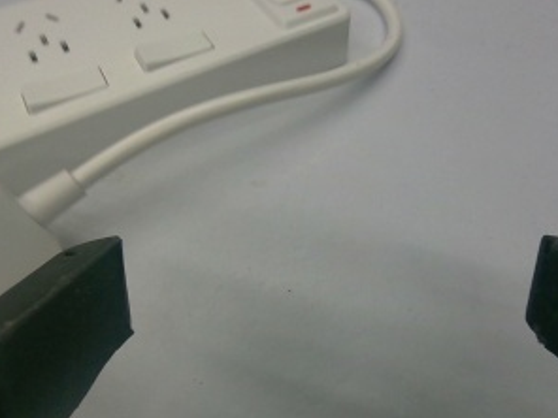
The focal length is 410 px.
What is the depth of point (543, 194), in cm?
15.5
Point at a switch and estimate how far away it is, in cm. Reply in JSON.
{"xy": [48, 93], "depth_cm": 15.0}
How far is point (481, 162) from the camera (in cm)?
16.4
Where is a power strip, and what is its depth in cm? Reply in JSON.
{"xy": [25, 83], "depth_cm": 15.5}
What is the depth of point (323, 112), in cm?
17.9
